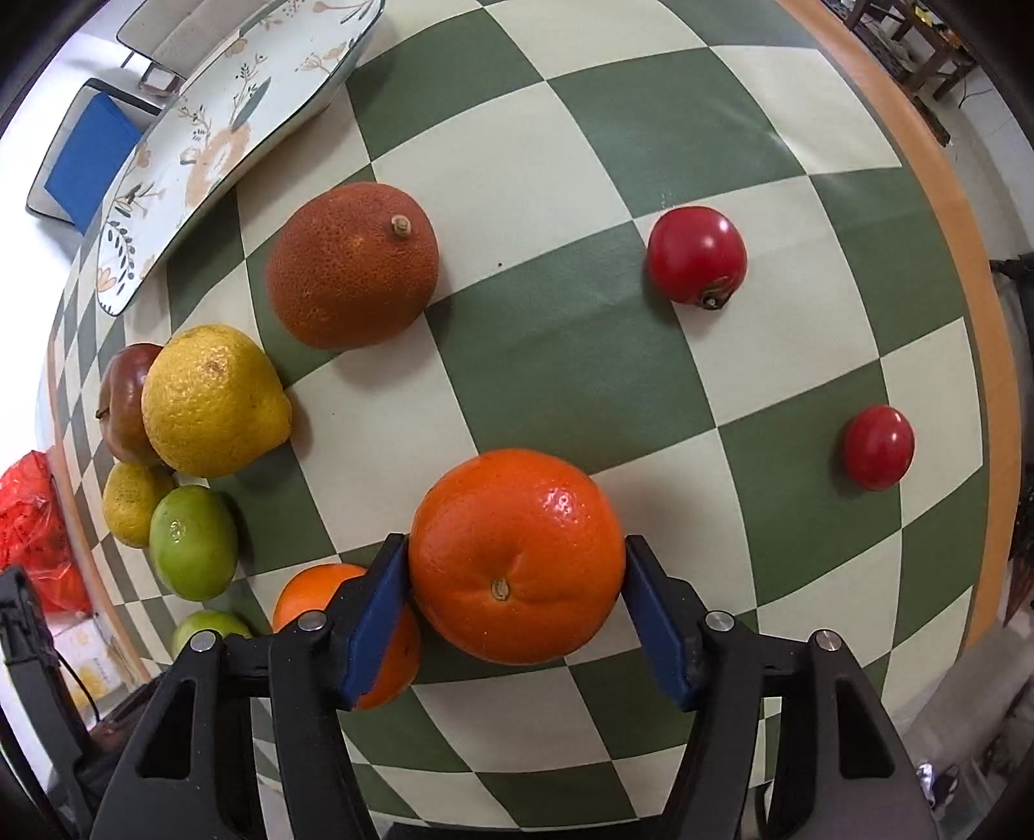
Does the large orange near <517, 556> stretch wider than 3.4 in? No.
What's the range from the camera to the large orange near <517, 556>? 8.9 cm.
